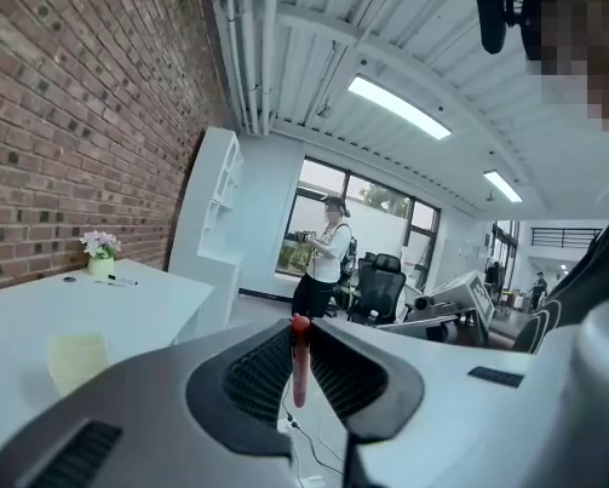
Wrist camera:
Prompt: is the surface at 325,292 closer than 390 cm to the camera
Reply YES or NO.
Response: YES.

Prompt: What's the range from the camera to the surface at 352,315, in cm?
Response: 181.5 cm.

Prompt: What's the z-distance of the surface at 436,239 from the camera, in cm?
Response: 385.0 cm.

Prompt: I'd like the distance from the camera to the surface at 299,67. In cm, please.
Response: 144.0 cm.

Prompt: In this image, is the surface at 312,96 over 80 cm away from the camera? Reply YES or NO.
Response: YES.

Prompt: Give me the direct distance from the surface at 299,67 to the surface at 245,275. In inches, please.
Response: 111.9 in.

